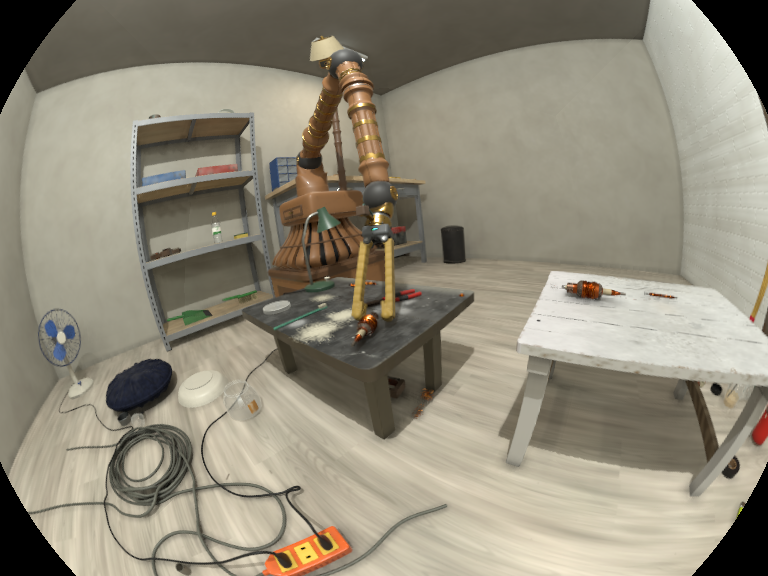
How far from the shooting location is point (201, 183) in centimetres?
135.4

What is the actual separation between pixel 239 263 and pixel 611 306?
223.5 centimetres

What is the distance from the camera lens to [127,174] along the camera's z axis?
102.9cm

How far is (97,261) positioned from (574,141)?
3.981m

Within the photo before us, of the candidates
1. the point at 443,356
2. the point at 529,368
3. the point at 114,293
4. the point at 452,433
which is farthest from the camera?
the point at 114,293

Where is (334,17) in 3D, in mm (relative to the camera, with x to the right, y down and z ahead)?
(-389, -2125, 1148)

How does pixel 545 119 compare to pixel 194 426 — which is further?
pixel 545 119

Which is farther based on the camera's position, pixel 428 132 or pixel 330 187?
pixel 428 132

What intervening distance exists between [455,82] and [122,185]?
328.7 centimetres

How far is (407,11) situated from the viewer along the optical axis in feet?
3.752

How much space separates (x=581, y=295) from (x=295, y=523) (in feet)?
2.493

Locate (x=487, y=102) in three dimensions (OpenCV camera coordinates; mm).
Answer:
(1072, -1922, 1988)

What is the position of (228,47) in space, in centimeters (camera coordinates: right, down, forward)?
(-129.7, -200.6, 113.5)

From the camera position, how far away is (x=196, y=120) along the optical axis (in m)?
1.141

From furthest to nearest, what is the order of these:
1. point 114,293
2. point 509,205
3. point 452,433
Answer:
1. point 509,205
2. point 114,293
3. point 452,433

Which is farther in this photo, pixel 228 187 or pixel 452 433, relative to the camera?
pixel 228 187

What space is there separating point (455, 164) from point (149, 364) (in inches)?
120.38

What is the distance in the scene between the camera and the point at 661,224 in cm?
121.2

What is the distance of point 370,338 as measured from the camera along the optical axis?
524mm

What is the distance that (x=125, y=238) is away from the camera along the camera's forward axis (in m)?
1.115

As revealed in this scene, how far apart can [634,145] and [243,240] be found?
3.291m

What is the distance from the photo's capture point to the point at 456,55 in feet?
5.924

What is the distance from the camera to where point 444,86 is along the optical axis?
2204mm
